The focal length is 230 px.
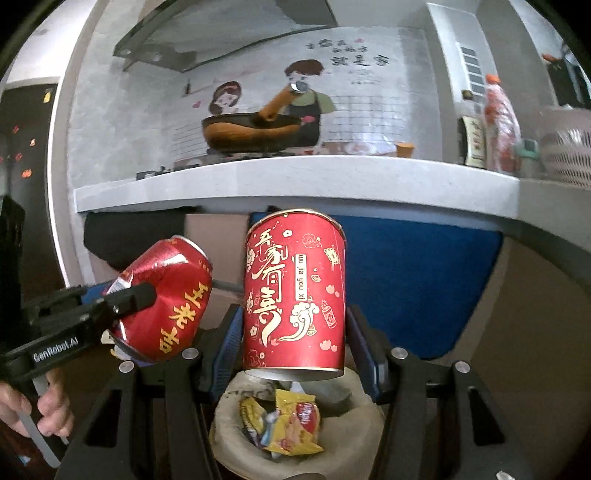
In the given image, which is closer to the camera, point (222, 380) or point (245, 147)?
point (222, 380)

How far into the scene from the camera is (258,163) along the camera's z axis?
291 mm

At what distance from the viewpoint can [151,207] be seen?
0.455 metres

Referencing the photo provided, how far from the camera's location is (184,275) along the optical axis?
164 mm

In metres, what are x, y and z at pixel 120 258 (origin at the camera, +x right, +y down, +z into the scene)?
(-0.497, 0.023, 0.512)

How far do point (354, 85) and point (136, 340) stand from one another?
953 mm

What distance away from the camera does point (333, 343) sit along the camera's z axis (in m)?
0.095

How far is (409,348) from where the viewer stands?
0.305 metres

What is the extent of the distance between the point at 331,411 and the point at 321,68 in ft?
3.518

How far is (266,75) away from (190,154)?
56.3cm

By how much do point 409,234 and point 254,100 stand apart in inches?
36.11

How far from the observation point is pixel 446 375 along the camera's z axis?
0.214 feet

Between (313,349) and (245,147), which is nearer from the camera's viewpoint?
(313,349)

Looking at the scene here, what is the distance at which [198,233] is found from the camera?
0.400m

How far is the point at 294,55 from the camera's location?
0.708 meters

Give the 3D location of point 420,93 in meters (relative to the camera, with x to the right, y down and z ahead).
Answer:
(0.472, -0.583, 0.597)

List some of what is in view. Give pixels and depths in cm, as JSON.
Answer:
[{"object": "beige bin", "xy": [229, 417], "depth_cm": 24.4}, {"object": "red paper cup", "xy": [296, 303], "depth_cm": 9.8}]

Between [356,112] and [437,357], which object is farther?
[356,112]
